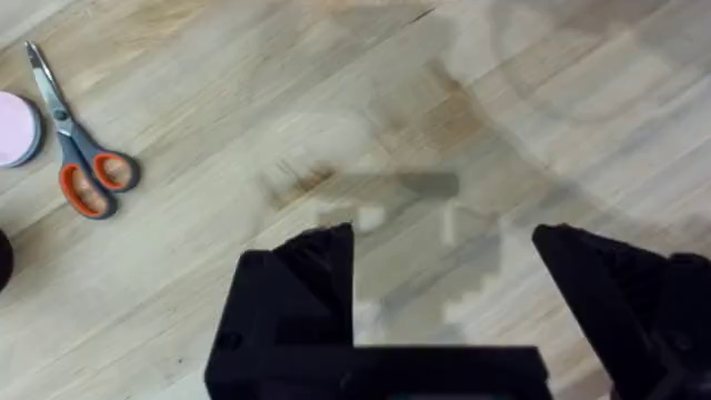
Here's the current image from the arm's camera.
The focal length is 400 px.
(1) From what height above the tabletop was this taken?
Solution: 435 millimetres.
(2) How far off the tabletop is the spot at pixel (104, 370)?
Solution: 0 millimetres.
